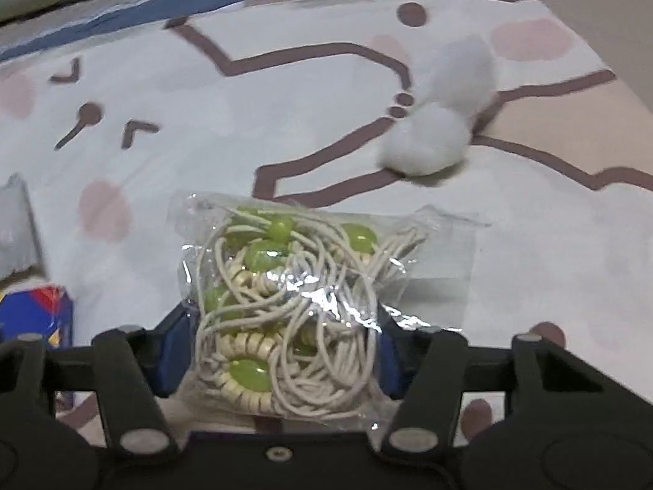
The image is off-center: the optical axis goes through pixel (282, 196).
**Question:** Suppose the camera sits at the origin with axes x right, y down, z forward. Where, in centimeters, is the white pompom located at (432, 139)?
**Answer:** [7.2, -2.8, 21.5]

